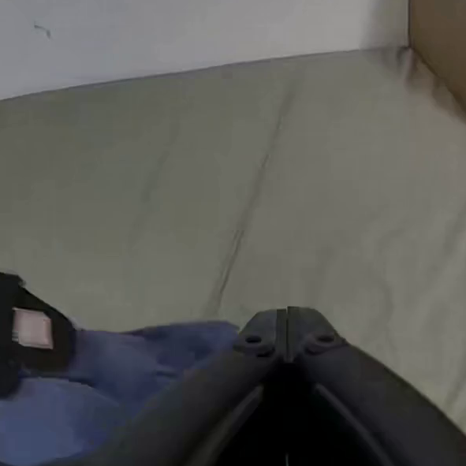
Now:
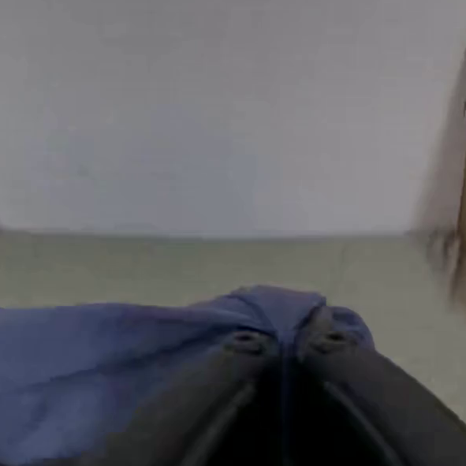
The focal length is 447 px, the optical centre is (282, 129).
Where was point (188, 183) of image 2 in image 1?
[140, 20]
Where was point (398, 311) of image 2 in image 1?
[358, 97]
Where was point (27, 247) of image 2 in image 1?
out of view
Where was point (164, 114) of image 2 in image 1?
out of view
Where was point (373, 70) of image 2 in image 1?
out of view
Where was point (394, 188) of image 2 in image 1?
[341, 5]
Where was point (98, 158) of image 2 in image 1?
[51, 10]
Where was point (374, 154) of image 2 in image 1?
out of view
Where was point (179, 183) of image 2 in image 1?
[132, 21]
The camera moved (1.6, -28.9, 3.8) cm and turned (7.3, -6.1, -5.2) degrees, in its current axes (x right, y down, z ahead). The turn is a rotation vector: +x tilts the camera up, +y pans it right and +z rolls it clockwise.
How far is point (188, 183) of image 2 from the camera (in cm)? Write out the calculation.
Same point in image 1: (140, 20)
Lens distortion: too large to triangulate
Depth by eye ≈ 107.1 cm
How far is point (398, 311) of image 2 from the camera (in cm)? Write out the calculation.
Same point in image 1: (358, 97)
Lens distortion: too large to triangulate
Depth by eye ≈ 80.2 cm
